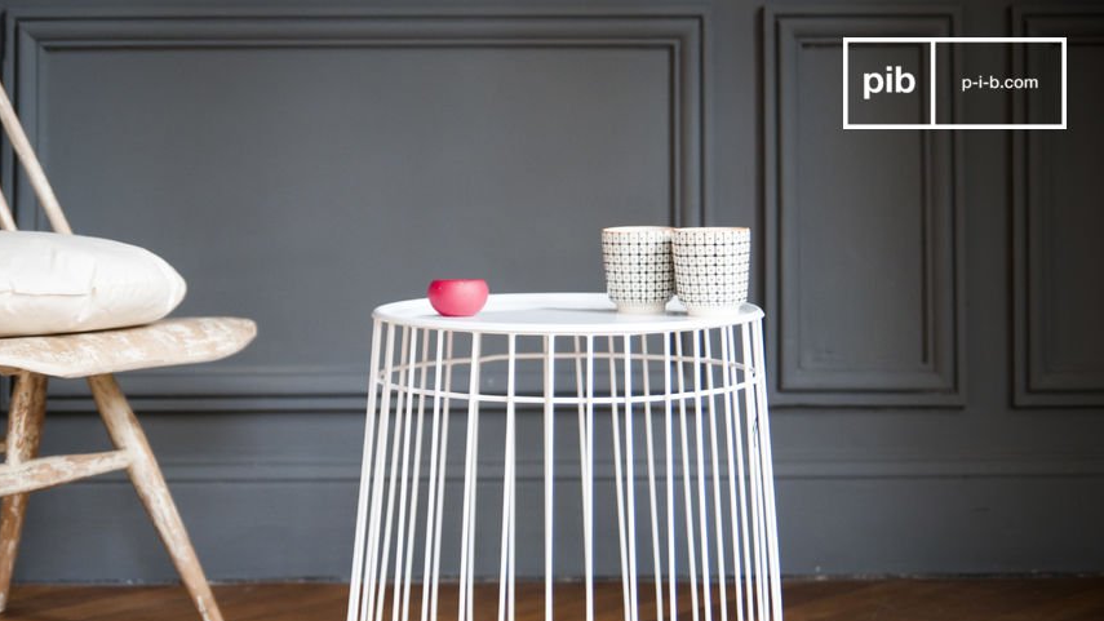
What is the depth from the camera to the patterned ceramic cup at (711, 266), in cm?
292.1
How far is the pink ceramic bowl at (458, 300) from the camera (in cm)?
294.0
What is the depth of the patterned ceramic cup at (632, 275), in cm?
299.0
